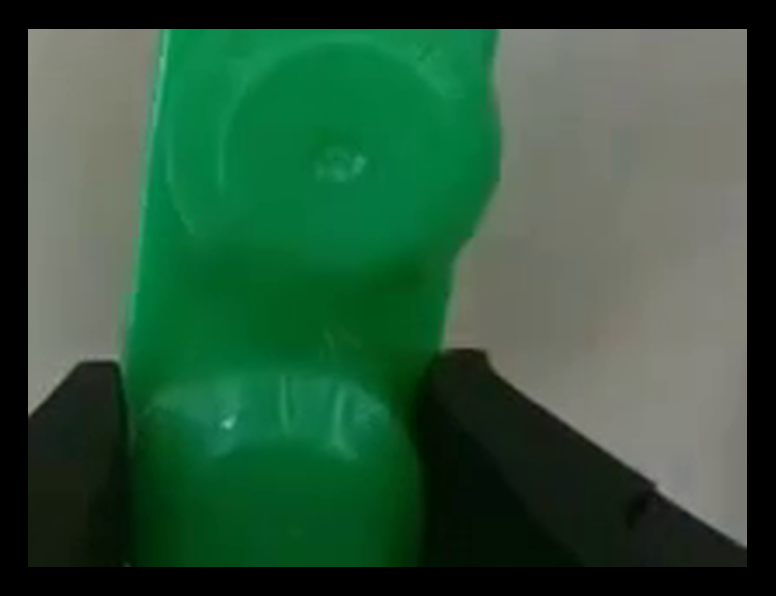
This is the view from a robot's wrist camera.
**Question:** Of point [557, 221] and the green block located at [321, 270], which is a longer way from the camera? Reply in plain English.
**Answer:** The more distant is point [557, 221].

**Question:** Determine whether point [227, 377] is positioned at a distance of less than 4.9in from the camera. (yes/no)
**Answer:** yes

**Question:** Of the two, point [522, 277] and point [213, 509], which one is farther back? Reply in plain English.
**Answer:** Point [522, 277] is the more distant one.

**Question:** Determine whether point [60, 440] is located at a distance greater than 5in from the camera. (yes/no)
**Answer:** no

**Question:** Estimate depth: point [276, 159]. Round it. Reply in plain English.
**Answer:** It's about 3in away.

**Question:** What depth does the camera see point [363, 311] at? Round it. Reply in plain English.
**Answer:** Close to 4in.

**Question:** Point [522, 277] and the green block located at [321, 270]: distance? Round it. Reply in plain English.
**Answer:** Close to 2in.

